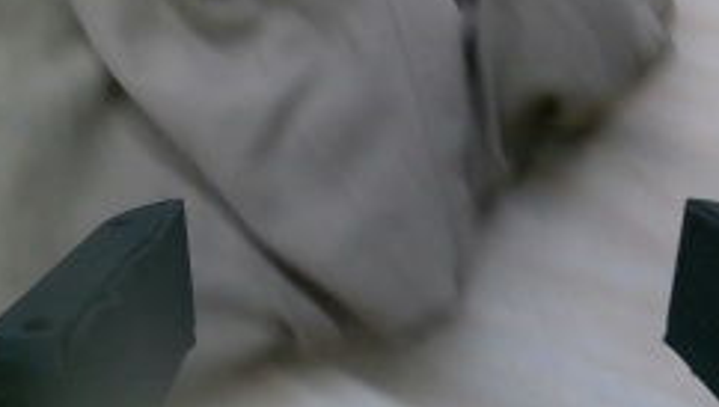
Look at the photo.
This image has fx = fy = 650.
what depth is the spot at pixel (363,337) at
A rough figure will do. Roughly 16 cm.
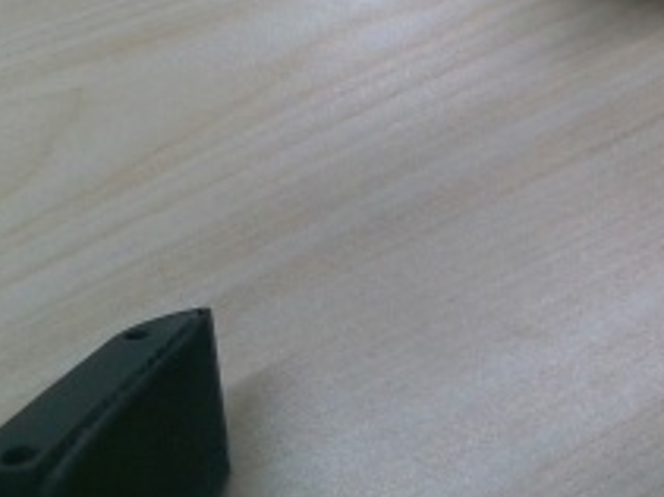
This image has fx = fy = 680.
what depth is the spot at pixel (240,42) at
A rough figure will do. Roughly 15 cm.
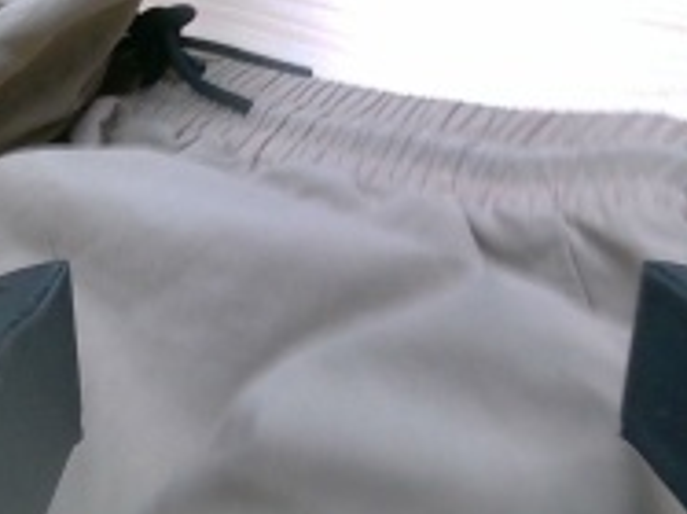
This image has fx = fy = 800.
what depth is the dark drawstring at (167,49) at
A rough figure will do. Roughly 31 cm.
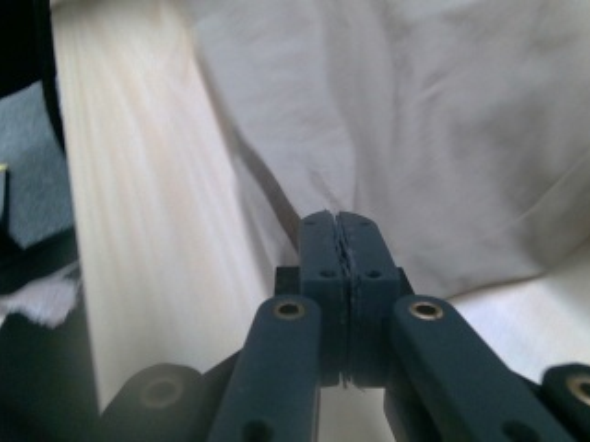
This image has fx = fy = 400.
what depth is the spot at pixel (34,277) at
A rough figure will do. Roughly 36 cm.
